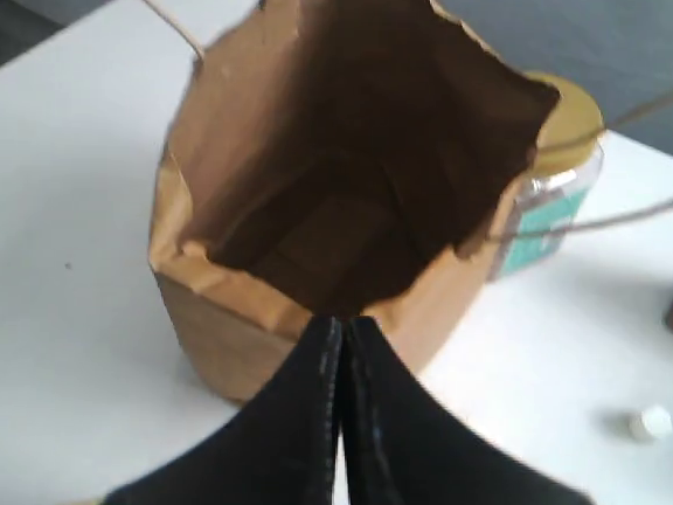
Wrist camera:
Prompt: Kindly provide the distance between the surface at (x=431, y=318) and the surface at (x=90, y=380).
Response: That's roughly 32 centimetres.

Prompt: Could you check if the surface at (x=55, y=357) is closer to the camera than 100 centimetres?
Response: yes

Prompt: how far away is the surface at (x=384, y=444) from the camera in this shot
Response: 7 centimetres or so.

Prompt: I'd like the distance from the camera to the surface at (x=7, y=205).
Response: Roughly 59 centimetres from the viewpoint.

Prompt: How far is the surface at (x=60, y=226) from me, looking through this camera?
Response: It's roughly 57 centimetres from the lens.

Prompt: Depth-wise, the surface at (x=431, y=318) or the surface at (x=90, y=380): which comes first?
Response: the surface at (x=431, y=318)

